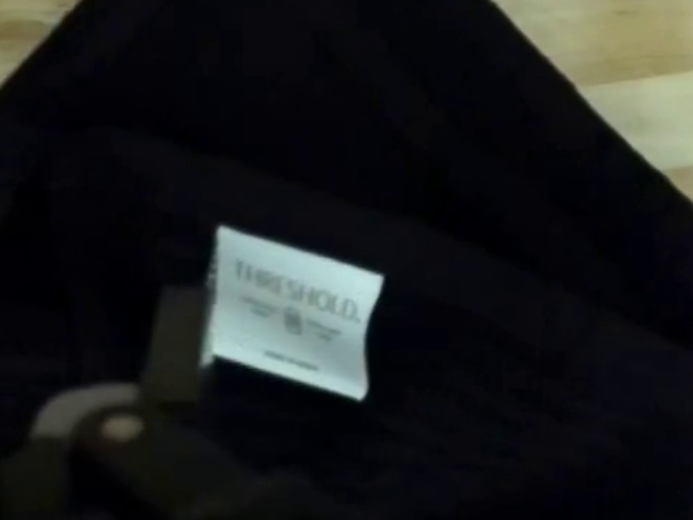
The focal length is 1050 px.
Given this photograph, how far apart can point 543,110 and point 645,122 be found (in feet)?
0.143

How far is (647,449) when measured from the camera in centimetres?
24.8

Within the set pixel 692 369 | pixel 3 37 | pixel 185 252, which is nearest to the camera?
pixel 185 252

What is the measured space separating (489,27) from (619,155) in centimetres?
4.7

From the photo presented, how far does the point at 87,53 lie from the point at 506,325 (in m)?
0.120

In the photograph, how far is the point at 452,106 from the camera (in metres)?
0.268

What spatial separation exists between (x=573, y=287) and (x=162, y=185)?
0.344 ft

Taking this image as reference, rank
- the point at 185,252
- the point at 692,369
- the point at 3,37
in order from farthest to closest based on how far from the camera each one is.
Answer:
1. the point at 3,37
2. the point at 692,369
3. the point at 185,252

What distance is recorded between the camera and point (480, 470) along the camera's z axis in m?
0.246

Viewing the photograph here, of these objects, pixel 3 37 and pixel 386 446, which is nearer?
pixel 386 446

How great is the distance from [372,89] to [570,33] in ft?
0.227

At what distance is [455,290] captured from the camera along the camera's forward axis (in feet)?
0.764

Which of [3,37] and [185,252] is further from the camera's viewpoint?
[3,37]

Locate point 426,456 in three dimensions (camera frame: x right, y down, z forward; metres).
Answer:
(0.018, 0.044, 0.240)

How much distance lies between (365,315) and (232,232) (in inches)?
1.42

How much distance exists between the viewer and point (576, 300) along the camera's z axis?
234 mm

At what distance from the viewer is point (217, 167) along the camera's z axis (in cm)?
21.8

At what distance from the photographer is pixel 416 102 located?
0.264 metres

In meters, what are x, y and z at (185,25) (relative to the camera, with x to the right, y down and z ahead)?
(-0.040, -0.058, 0.253)

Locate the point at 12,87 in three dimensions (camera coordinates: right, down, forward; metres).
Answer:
(-0.083, -0.043, 0.258)

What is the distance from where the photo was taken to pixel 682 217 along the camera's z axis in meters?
0.269

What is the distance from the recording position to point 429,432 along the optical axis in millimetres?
238
